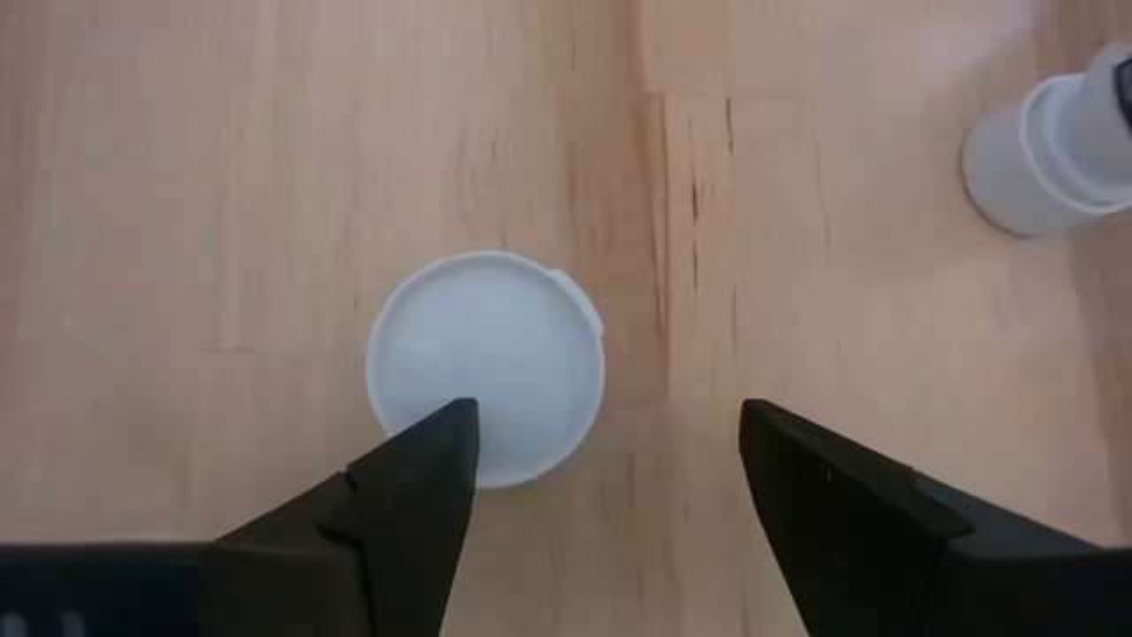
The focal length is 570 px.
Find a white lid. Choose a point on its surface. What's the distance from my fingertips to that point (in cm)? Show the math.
Where the fingertips would meet: pixel (617, 418), depth ≈ 10.9 cm
White lid: pixel (485, 335), depth ≈ 11.3 cm
Ahead = object depth − fingertip depth = 11.3 − 10.9 = 0.4 cm
Right of the fingertips ≈ -2.6 cm
Down from the fingertips ≈ -1.6 cm
Straight-line distance = √(ahead² + right² + down²) = √(0.4² + (-2.6)² + (-1.6)²) = 3.1 cm
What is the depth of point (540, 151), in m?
0.125
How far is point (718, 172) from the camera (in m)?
0.131
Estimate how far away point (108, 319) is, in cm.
10.5
